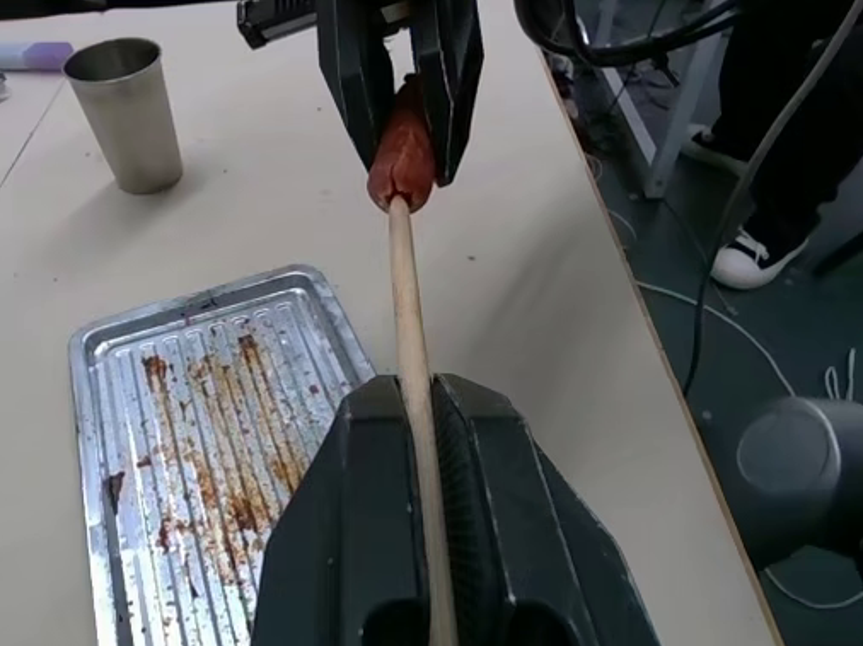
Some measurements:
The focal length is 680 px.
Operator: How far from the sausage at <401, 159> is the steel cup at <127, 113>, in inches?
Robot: approximately 12.2 inches
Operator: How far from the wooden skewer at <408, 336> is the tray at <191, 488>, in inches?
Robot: approximately 8.3 inches
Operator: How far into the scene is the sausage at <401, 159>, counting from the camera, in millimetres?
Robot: approximately 152 millimetres
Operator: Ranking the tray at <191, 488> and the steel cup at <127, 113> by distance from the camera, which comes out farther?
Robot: the steel cup
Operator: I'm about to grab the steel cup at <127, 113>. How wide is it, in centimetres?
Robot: approximately 5.0 centimetres
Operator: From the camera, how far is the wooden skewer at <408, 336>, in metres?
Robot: approximately 0.102 metres
